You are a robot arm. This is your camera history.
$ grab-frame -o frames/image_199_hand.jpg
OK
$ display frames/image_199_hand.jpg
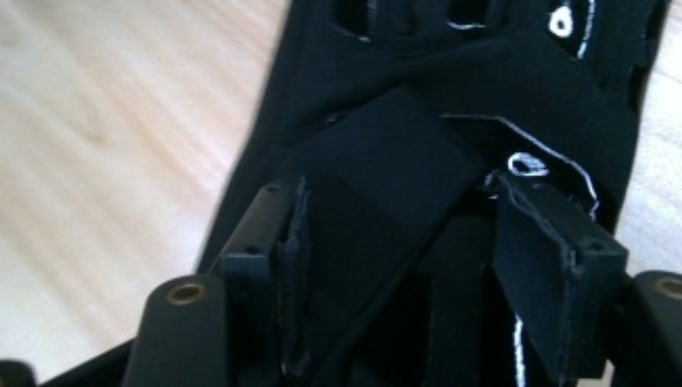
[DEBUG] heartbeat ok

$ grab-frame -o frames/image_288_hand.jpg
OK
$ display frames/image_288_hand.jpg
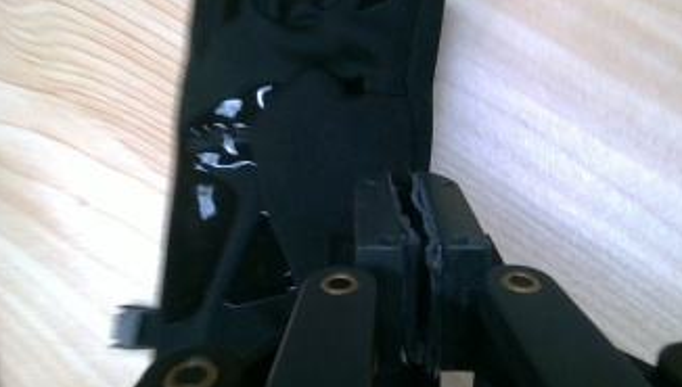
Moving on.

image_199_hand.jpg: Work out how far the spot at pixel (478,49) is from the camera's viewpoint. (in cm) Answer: 10.3 cm
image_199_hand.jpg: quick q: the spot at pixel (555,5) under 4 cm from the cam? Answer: no
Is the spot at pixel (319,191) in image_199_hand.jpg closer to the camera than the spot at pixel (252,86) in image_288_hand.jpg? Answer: yes
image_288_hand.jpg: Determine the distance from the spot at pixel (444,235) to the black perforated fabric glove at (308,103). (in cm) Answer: 6.8 cm
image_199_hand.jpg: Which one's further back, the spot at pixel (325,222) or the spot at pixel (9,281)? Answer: the spot at pixel (9,281)
